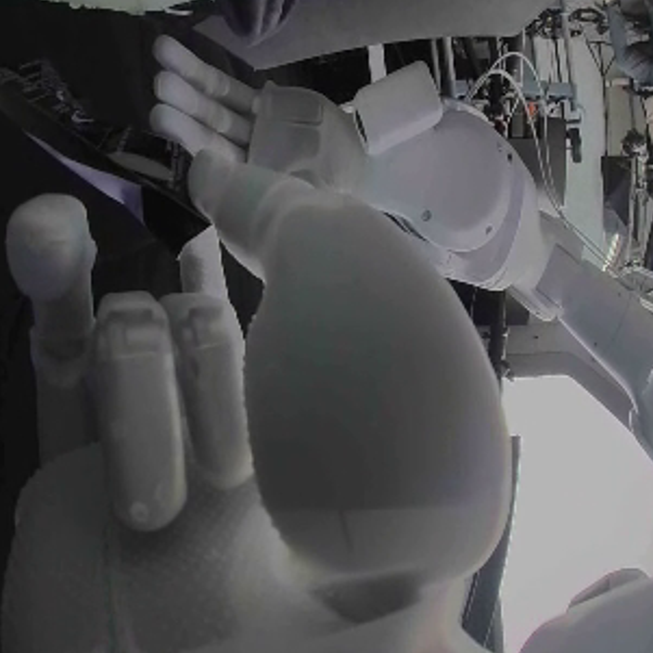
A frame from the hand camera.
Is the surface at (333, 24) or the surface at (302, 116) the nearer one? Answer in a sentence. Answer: Between the surface at (333, 24) and the surface at (302, 116), the one more in the foreground is the surface at (302, 116).
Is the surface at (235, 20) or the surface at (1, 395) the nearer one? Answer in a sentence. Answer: Between the surface at (235, 20) and the surface at (1, 395), the one more in the foreground is the surface at (235, 20).
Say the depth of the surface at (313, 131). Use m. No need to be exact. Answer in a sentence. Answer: The picture puts the surface at (313, 131) at a depth of 0.20 meters.
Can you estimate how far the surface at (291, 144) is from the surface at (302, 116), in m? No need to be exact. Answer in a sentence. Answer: The surface at (302, 116) and the surface at (291, 144) are 0.02 meters apart.
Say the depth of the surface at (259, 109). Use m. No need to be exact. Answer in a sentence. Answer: The z-distance from the camera to the surface at (259, 109) is 0.21 meters.
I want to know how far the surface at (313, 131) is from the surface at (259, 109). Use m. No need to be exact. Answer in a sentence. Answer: In the real scene, the surface at (313, 131) and the surface at (259, 109) are separated by 0.05 meters, point to point.
